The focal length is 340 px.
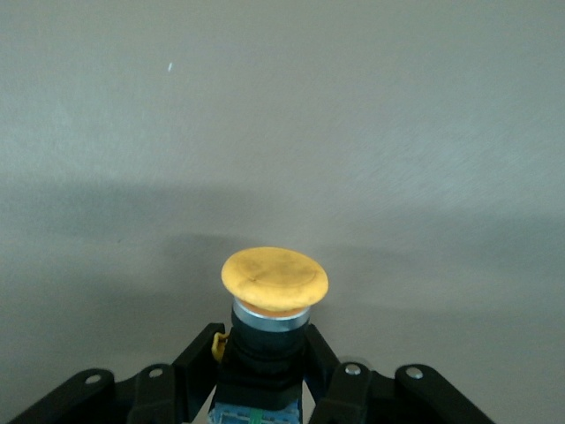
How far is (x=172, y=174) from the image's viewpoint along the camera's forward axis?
205 millimetres

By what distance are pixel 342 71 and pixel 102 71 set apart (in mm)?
141

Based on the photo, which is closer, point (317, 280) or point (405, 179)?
point (317, 280)

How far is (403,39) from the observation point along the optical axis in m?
0.199

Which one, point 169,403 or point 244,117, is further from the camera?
point 244,117

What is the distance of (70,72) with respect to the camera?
0.199 m

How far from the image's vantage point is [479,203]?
20.6cm

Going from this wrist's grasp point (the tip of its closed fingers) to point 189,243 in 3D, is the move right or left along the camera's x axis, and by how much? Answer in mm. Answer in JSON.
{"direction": "left", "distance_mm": 47}

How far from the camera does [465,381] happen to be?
0.703 ft

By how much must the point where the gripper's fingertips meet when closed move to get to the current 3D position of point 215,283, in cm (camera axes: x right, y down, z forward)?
(-3.1, -1.6, 4.7)

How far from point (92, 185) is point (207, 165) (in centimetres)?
7.1

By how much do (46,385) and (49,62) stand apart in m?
0.202

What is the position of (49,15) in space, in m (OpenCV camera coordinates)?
(-0.136, -0.115, 0.197)

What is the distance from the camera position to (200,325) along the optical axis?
0.212 m

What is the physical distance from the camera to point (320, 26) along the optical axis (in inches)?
7.84

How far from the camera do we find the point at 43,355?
21.7 centimetres

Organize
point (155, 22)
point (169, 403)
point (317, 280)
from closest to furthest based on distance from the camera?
point (169, 403), point (317, 280), point (155, 22)

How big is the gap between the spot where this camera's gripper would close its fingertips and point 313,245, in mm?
67

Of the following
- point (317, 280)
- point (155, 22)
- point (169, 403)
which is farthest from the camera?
point (155, 22)

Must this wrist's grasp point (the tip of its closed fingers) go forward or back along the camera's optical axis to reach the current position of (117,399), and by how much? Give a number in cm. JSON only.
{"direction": "back", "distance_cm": 6.1}

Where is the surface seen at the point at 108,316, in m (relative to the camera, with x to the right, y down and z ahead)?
(-0.111, 0.065, 0.213)

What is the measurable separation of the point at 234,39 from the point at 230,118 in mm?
46

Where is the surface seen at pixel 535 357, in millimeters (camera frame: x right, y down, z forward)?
(158, 90, 212)

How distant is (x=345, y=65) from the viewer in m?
0.201

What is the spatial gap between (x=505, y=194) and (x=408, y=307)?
9.0 centimetres
